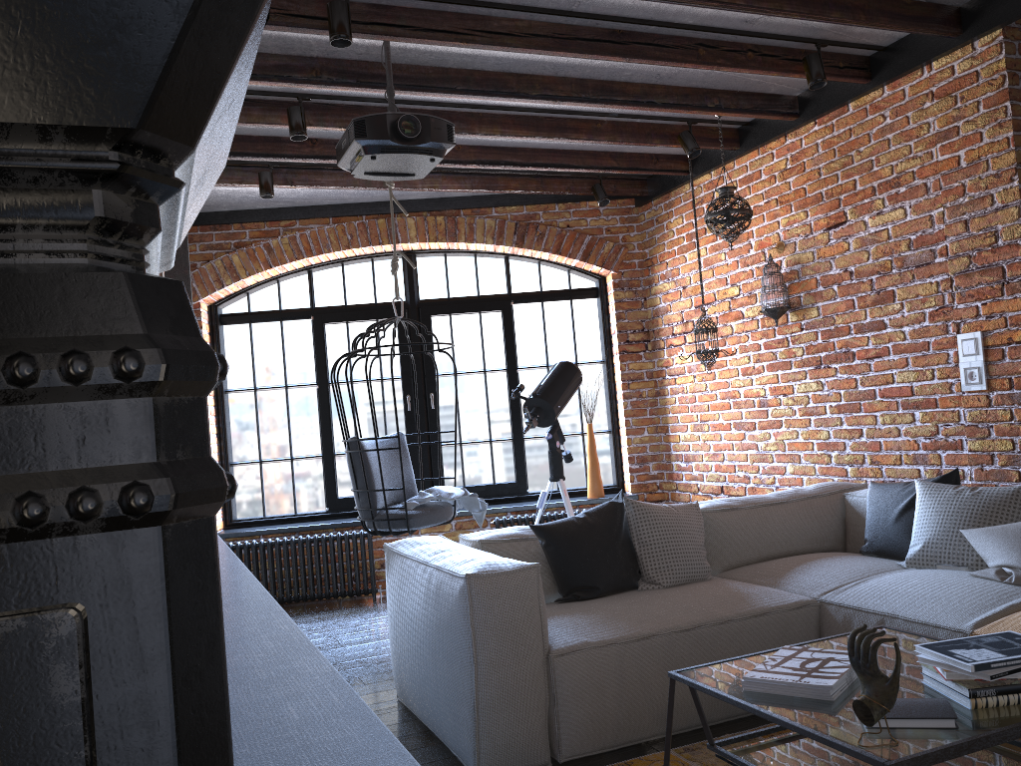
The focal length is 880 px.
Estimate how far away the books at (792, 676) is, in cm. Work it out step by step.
Edges: (743, 671), (849, 683)
Physical size ≈ 26.8 cm
Apparent size = sqrt((849 - 743)^2 + (683 - 671)^2) = 107 px
Depth = focal length * physical size / apparent size = 880 * 26.8 / 107 = 220.4 cm
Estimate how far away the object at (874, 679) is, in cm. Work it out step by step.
Edges: (863, 624), (871, 728)
Physical size ≈ 21.0 cm
Apparent size = sqrt((871 - 863)^2 + (728 - 624)^2) = 104 px
Depth = focal length * physical size / apparent size = 880 * 21.0 / 104 = 177.7 cm
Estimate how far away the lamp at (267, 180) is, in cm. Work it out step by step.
Edges: (265, 167), (267, 199)
Physical size ≈ 18.7 cm
Apparent size = sqrt((267 - 265)^2 + (199 - 167)^2) = 32 px
Depth = focal length * physical size / apparent size = 880 * 18.7 / 32 = 514.2 cm
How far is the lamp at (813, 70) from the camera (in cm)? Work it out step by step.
Edges: (815, 45), (822, 88)
Physical size ≈ 19.7 cm
Apparent size = sqrt((822 - 815)^2 + (88 - 45)^2) = 44 px
Depth = focal length * physical size / apparent size = 880 * 19.7 / 44 = 394.0 cm
